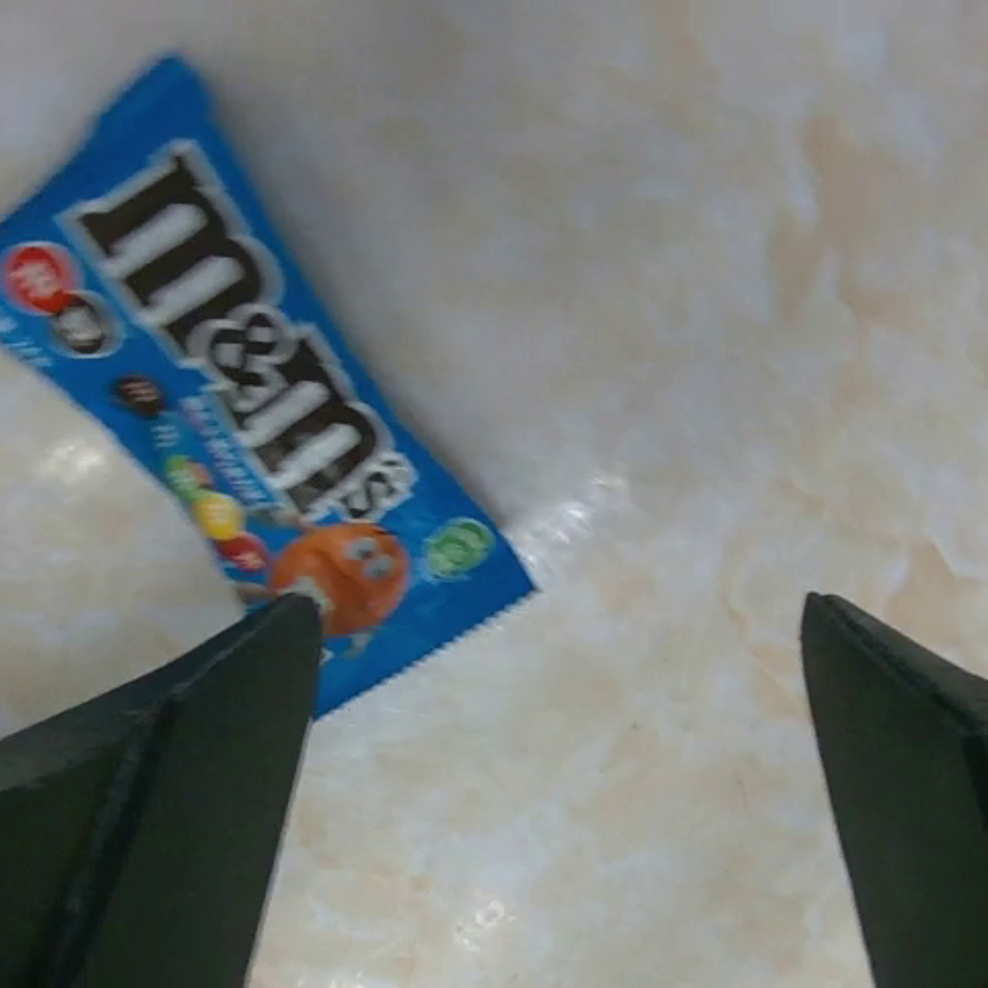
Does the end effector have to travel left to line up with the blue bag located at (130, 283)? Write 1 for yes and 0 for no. 1
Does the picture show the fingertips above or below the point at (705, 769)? above
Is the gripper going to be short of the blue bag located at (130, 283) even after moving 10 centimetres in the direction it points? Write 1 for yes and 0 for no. 0
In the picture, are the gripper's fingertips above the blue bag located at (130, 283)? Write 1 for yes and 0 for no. 0
